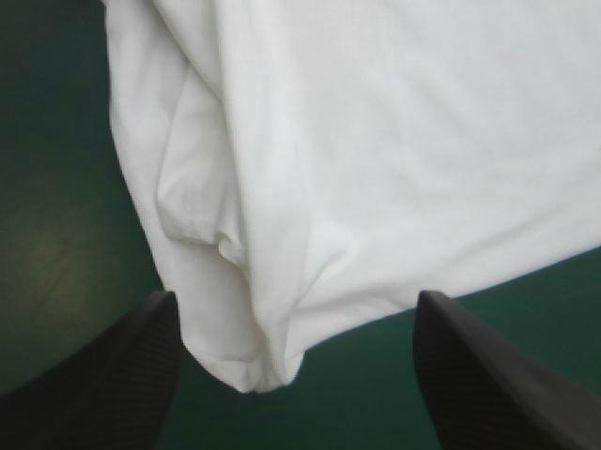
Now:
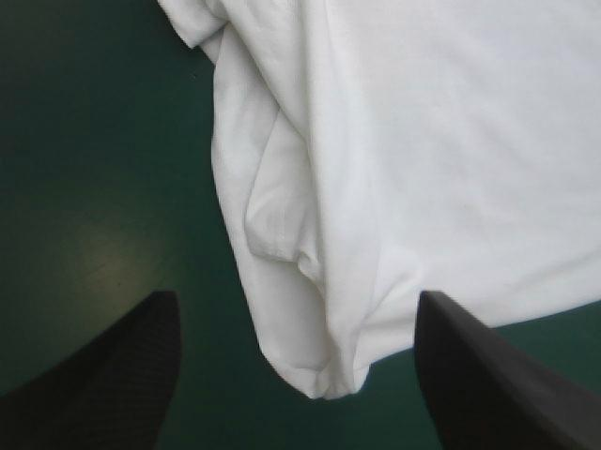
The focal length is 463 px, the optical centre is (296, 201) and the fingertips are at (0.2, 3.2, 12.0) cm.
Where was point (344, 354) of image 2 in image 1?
[273, 343]
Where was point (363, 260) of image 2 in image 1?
[291, 239]
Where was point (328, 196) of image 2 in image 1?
[248, 168]
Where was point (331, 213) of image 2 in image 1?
[253, 188]
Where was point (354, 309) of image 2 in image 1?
[283, 294]
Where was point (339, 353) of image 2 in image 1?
[268, 343]
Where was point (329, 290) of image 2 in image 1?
[254, 274]
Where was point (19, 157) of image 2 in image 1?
out of view
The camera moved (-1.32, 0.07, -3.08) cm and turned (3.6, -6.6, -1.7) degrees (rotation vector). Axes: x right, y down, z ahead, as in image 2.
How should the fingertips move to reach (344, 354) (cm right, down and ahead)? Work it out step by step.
In image 1: (273, 343)
Lens distortion: small
With the camera's turn undone = (273, 343) rotated by (-3.6, 6.6, 1.7) degrees = (322, 376)
Shift in x = 322 - 344 = -22 px
Pixels from centre = 322 - 296 = 26 px
Depth = (focal length * move right - pixels from centre * move ahead) / shift = (463 * (-1.32) - 26 * (-3.08)) / (-22) = (-611.16 - (-80.08)) / (-22) = -531.08 / (-22) = 24.1 cm
Right of the camera = (x - centre x) * depth / focal length = (344 - 296) * 24.1 / 463 = 2.5 cm
Down from the camera = (y - centre y) * depth / focal length = (354 - 201) * 24.1 / 463 = 8.0 cm
From the fingertips = (right, down, depth) - fingertips = (2.5, 8.0, 24.1) - (0.2, 3.2, 12.0) = (2.3, 4.8, 12.1) cm
Between the fingers? no
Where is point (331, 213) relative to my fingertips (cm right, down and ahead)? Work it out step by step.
In image 1: (253, 188)
Lens distortion: small
With the camera's turn undone = (253, 188) rotated by (-3.6, 6.6, 1.7) degrees = (306, 217)
Shift in x = 306 - 331 = -25 px
Pixels from centre = 306 - 296 = 10 px
Depth = (focal length * move right - pixels from centre * move ahead) / shift = (463 * (-1.32) - 10 * (-3.08)) / (-25) = (-611.16 - (-30.8)) / (-25) = -580.36 / (-25) = 23.2 cm
Right of the camera = (x - centre x) * depth / focal length = (331 - 296) * 23.2 / 463 = 1.8 cm
Down from the camera = (y - centre y) * depth / focal length = (213 - 201) * 23.2 / 463 = 0.6 cm
From the fingertips = (right, down, depth) - fingertips = (1.8, 0.6, 23.2) - (0.2, 3.2, 12.0) = (1.6, -2.6, 11.2) cm
Between the fingers? no
